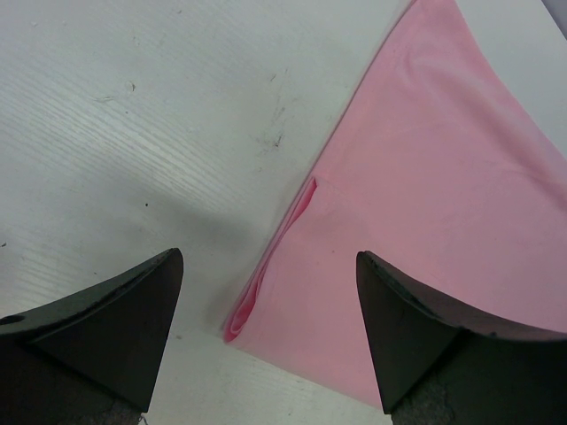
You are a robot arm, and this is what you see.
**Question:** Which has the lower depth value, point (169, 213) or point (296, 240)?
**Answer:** point (169, 213)

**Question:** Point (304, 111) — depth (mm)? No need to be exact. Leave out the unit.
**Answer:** 250

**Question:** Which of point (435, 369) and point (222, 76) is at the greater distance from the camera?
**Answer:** point (222, 76)

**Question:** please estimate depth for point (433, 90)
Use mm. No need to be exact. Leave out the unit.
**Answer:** 298

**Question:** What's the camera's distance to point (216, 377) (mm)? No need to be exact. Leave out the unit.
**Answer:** 241

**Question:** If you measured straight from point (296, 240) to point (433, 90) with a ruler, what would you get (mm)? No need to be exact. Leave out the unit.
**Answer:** 179

